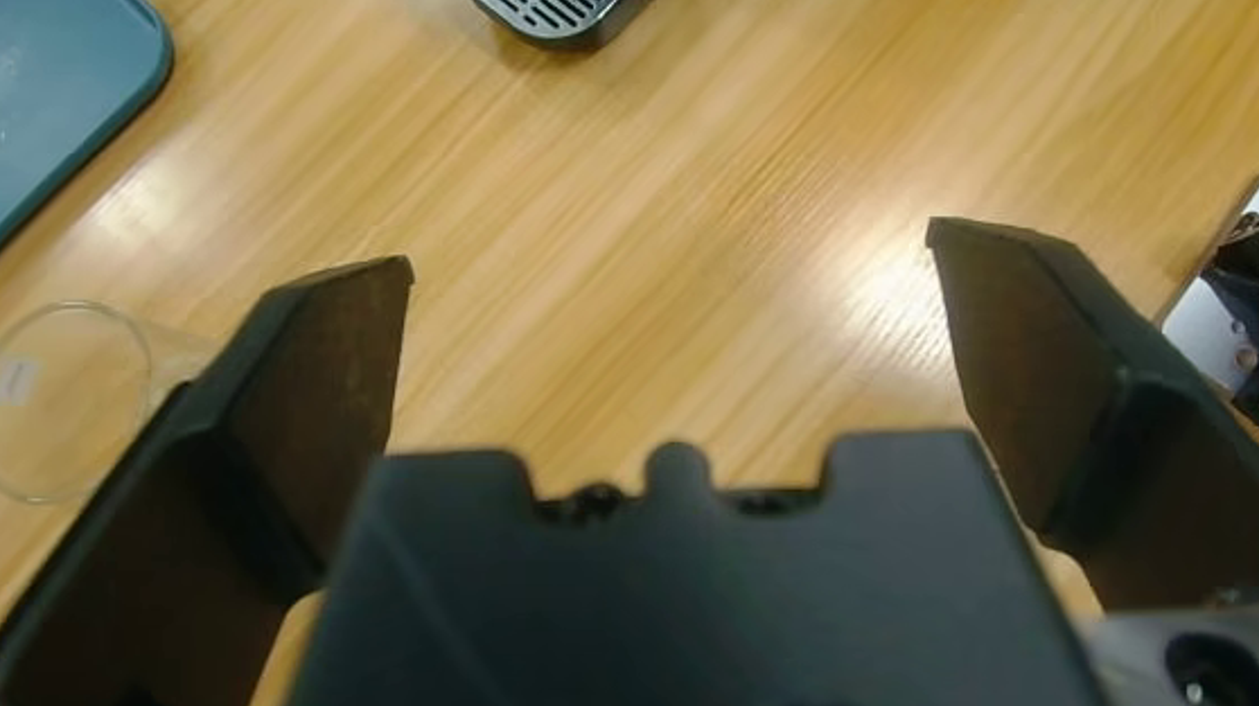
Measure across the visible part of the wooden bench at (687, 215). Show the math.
True size ≈ 57.9 cm
Edge pixels: (39, 215), (1226, 215)
Size in the image = 1226 - 39 = 1187 px
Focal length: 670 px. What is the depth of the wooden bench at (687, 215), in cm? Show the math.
Distance = focal length × true size / size in the image = 670 × 57.9 / 1187 = 32.7 cm
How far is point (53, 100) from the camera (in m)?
0.343
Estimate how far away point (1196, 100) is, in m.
0.321
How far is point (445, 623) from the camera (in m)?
0.046
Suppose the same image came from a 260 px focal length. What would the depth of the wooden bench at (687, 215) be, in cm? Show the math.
Distance = focal length × true size / size in the image = 260 × 57.9 / 1187 = 12.7 cm
